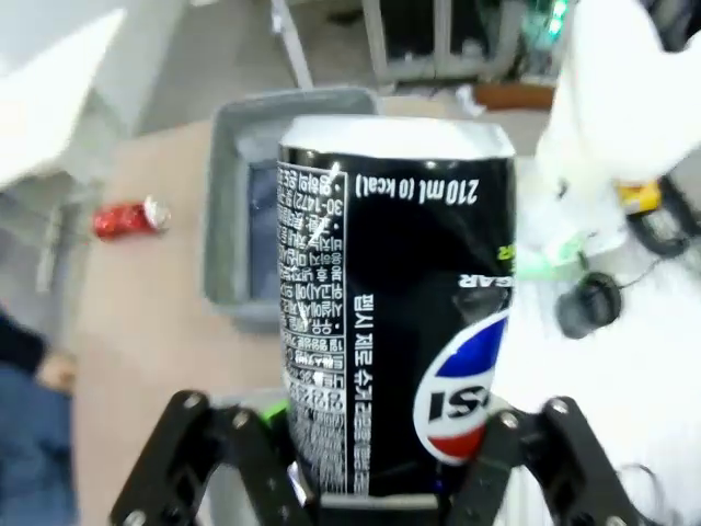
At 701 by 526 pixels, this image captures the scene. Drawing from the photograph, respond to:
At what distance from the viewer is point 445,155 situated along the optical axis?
73 mm

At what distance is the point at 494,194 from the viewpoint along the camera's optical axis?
0.246ft

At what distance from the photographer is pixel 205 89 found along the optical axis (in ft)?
6.230

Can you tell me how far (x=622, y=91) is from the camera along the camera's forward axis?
0.288 meters

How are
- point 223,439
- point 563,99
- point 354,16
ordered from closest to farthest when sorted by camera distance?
point 223,439 < point 563,99 < point 354,16

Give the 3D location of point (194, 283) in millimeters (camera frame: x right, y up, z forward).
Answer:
(-219, -20, 530)

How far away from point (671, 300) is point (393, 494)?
737 mm

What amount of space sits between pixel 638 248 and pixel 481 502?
727 mm

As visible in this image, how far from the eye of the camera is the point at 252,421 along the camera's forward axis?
0.336ft

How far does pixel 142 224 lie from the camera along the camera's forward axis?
21.41 inches

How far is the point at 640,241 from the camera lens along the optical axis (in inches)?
23.46

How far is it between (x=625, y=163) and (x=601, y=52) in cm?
12.4

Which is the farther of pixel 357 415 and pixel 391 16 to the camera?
pixel 391 16

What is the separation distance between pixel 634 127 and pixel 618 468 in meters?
0.513

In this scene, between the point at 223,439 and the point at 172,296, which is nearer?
the point at 223,439

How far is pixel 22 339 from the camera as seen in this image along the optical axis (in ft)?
1.822

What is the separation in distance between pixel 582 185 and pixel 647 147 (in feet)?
0.474

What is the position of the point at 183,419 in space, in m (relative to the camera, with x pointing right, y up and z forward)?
(-0.047, -0.042, 0.099)

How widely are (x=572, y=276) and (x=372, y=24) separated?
1369 mm

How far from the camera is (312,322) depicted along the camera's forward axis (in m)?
0.086

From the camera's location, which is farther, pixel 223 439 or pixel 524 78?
pixel 524 78

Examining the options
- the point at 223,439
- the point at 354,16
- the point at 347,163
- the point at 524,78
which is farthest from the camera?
the point at 354,16

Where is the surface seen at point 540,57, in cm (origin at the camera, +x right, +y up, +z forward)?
(86.7, 96.1, 148.5)
